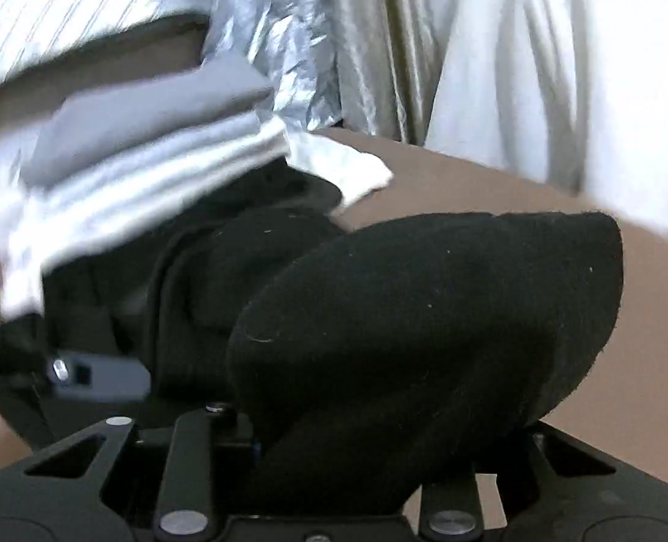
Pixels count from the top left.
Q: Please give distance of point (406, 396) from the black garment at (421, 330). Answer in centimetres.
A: roughly 1.2 centimetres
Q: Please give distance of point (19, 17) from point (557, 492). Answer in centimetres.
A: roughly 104.1 centimetres
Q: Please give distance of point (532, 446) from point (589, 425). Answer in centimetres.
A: roughly 24.7 centimetres
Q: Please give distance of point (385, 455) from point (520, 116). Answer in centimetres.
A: roughly 80.3 centimetres
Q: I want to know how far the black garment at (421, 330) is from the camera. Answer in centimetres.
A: roughly 6.6 centimetres
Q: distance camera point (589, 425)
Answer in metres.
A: roughly 0.268 metres
